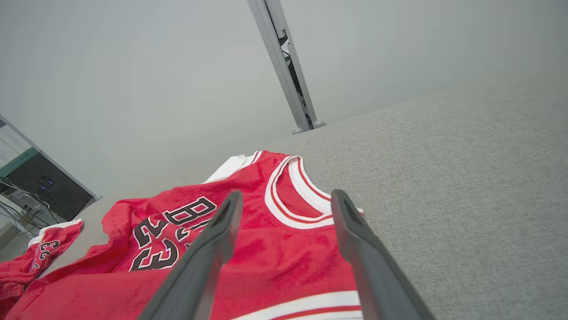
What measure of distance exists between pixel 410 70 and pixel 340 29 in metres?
0.217

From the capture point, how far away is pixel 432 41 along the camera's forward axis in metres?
0.521

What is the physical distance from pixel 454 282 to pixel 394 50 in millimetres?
559

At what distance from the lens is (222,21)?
20.69 inches

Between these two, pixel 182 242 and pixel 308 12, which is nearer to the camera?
pixel 182 242

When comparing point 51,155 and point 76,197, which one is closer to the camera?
point 51,155

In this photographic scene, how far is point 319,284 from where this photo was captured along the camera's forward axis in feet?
0.539

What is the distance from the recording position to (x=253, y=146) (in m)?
0.739

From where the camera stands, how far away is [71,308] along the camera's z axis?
219mm

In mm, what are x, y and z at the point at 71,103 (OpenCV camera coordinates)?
(-675, -179, 675)

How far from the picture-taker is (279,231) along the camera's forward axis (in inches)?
8.41

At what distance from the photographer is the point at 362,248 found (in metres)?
0.072

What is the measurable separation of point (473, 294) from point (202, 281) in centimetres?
17.0

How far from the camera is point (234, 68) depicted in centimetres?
59.2

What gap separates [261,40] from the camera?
0.548m

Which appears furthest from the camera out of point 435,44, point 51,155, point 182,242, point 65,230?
point 51,155

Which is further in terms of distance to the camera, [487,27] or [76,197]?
[76,197]

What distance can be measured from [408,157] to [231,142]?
0.583 m

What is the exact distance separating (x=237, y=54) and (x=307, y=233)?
1.711 ft

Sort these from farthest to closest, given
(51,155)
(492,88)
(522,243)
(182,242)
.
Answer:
(51,155)
(492,88)
(182,242)
(522,243)

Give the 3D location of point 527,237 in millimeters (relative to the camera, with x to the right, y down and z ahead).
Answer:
(171, 55, 145)

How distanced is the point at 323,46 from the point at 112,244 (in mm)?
580

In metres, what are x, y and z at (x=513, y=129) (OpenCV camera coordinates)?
(0.249, -0.033, 0.226)
